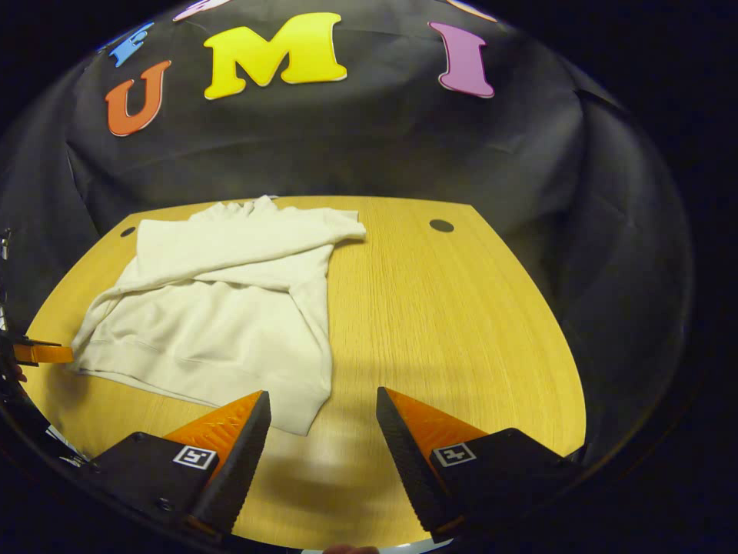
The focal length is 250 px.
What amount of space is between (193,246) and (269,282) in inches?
8.08

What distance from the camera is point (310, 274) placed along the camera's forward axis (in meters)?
0.358

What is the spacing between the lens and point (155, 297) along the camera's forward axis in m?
0.278

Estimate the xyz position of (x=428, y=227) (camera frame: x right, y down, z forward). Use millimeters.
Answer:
(136, -124, 532)

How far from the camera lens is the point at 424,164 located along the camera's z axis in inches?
22.76

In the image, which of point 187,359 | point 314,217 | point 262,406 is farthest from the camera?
point 314,217

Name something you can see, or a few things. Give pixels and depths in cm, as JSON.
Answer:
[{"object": "black cloth wall", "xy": [331, 146], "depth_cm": 53.1}]

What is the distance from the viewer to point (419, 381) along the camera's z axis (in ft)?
0.831

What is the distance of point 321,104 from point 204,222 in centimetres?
42.5

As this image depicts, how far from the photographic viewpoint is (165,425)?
0.151 metres

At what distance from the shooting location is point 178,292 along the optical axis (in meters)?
0.298

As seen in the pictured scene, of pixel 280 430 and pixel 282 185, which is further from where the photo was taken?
pixel 282 185

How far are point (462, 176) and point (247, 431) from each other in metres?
0.727

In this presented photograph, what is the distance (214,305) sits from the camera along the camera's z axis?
0.286m

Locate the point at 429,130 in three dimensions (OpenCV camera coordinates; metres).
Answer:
(0.172, -0.414, 0.509)

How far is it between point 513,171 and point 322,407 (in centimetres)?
77.8

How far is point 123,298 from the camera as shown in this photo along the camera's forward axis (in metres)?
0.262

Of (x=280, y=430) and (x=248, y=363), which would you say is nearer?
(x=280, y=430)
